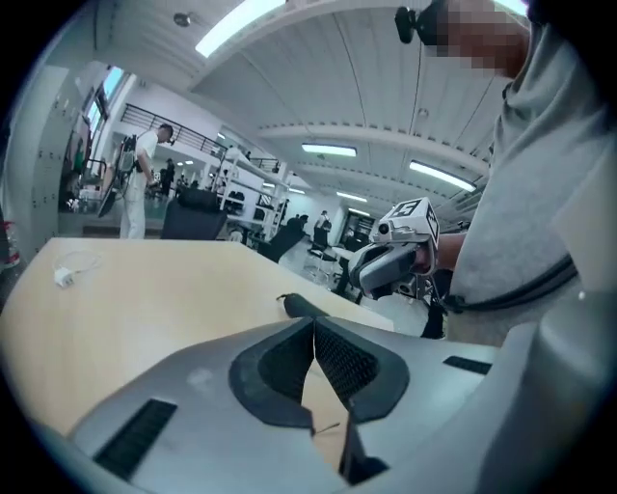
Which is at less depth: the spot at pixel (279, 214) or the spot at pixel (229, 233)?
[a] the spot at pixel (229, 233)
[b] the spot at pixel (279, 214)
a
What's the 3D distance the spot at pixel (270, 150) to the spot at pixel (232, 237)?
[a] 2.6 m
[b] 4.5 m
a
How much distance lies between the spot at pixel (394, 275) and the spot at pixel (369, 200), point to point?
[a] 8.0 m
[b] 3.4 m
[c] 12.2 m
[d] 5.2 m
d
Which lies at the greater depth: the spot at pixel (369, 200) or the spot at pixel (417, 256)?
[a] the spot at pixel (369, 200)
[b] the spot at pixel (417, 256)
a
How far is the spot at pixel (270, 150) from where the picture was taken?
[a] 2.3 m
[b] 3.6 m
b
